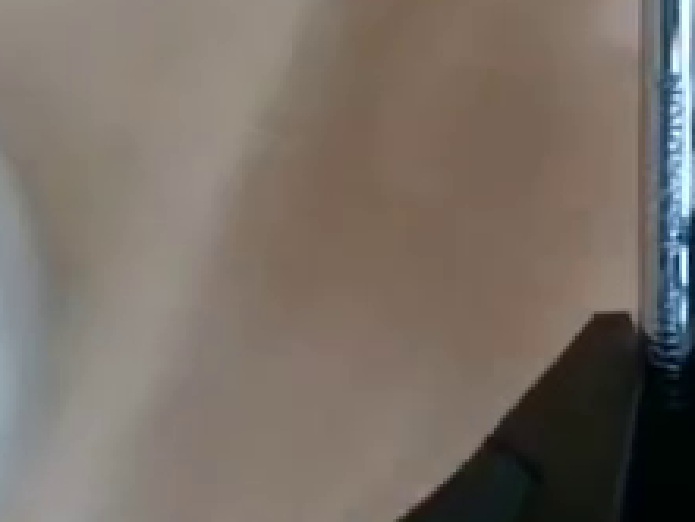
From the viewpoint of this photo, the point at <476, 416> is 0.16 metres away.
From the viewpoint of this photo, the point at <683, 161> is 0.08 metres away.
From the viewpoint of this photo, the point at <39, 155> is 0.15 metres away.
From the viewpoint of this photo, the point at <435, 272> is 0.16 metres away.
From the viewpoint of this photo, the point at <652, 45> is 0.08 metres away.
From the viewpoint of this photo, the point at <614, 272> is 0.16 metres away.
